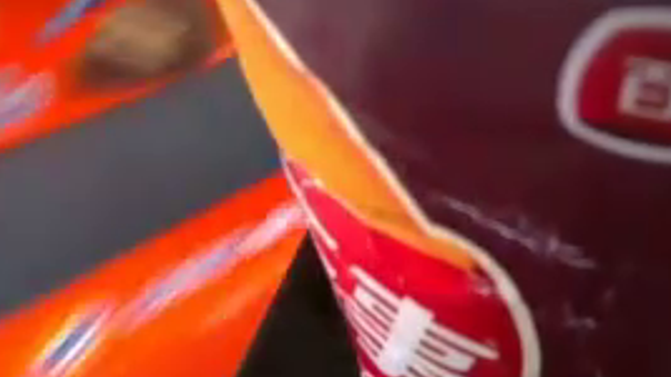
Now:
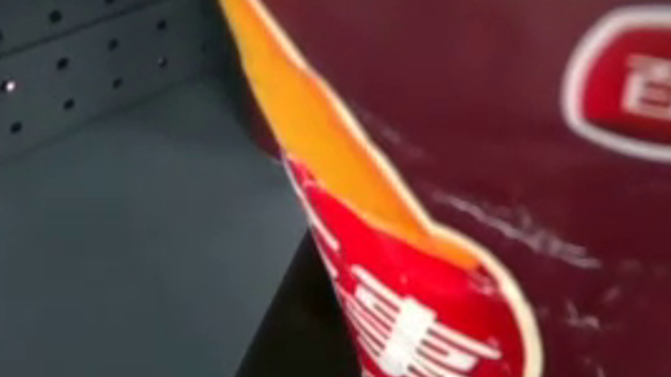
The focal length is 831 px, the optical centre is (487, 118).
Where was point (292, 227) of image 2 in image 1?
hidden
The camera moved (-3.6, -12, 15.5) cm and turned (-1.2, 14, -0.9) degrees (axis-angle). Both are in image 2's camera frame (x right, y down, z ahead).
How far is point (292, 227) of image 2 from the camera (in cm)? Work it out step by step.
Match in image 1: hidden, so can't triangulate
Depth by eye ~ 36.7 cm
